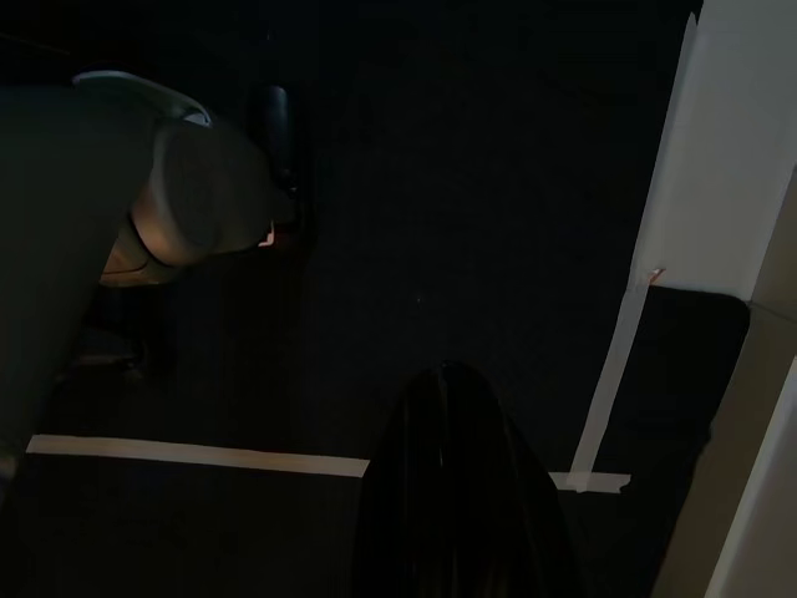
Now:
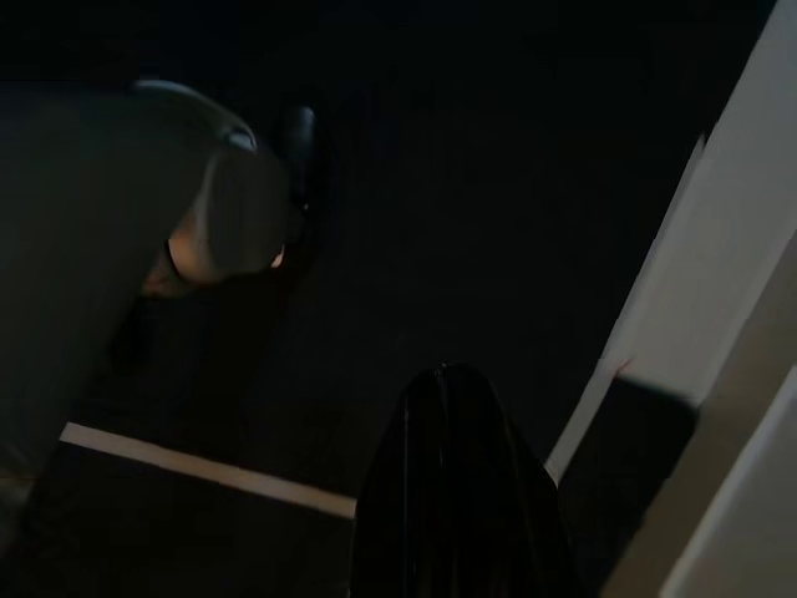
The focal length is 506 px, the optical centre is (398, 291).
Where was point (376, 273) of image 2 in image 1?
[382, 237]
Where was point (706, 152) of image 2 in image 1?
[700, 31]
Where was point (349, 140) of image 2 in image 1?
[325, 109]
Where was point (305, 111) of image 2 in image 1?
[277, 90]
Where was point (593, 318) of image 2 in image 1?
[613, 234]
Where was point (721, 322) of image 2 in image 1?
[753, 209]
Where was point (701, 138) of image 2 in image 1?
[692, 18]
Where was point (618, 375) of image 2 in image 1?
[653, 283]
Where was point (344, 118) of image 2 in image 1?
[316, 89]
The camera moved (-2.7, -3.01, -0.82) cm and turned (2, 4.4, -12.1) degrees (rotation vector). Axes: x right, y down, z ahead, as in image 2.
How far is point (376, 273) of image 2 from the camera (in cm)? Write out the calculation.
In image 1: (382, 237)
Lens distortion: small
Corrected for the turn = (382, 237) rotated by (-2, -4.4, 12.1) degrees = (353, 248)
Parallax in y = 248 - 273 = -25 px
Pixels from centre = 248 - 291 = -43 px
Depth = (focal length · move down - pixels from centre · move ahead) / parallax = (506 · (-3.01) - (-43) · (-0.82)) / (-25) = (-1523.06 - 35.26) / (-25) = -1558.32 / (-25) = 62.3 cm
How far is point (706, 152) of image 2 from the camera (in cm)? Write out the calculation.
In image 1: (700, 31)
Lens distortion: small
Corrected for the turn = (700, 31) rotated by (-2, -4.4, 12.1) degrees = (688, 124)
Parallax in y = 124 - 152 = -28 px
Pixels from centre = 124 - 291 = -167 px
Depth = (focal length · move down - pixels from centre · move ahead) / parallax = (506 · (-3.01) - (-167) · (-0.82)) / (-28) = (-1523.06 - 136.94) / (-28) = -1660 / (-28) = 59.3 cm
